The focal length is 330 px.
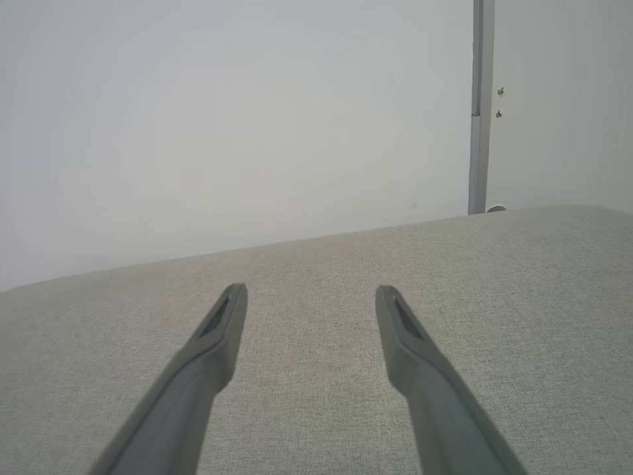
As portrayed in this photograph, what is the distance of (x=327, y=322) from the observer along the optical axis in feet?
0.949

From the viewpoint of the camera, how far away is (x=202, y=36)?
493mm

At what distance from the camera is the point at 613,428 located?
0.180 meters

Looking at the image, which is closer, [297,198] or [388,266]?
[388,266]

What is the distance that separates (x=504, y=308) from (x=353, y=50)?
1.404 ft

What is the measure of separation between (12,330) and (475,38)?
773mm

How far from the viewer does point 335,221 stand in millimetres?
642

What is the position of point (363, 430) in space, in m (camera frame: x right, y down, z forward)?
(0.029, 0.121, 0.205)

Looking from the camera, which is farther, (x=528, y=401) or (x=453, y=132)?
(x=453, y=132)

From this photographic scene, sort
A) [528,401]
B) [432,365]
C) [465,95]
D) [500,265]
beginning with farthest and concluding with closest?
[465,95], [500,265], [528,401], [432,365]

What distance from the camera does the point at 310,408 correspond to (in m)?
0.223

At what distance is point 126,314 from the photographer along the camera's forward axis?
14.23 inches

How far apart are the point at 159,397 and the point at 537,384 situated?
0.773 feet

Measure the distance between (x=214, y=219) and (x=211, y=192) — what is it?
5.7 cm

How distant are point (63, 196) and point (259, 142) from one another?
1.358 feet

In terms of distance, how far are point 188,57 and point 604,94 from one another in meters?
0.730

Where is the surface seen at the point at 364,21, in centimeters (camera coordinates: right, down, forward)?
(7.2, -32.2, 48.3)

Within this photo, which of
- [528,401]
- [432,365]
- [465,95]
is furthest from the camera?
[465,95]

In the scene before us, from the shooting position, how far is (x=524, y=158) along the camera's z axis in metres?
0.648

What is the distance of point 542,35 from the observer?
1.783ft

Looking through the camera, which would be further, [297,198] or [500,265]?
[297,198]

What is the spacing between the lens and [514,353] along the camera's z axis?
232mm

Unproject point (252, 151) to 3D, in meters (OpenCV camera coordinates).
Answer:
(-0.114, -0.153, 0.579)
